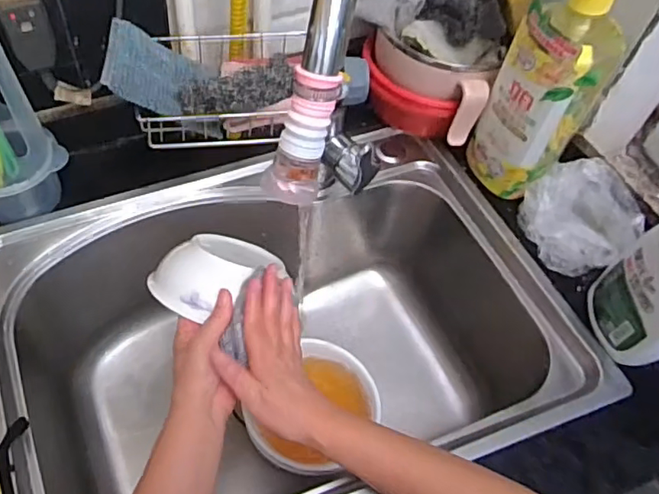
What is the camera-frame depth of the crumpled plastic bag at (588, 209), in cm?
60.0
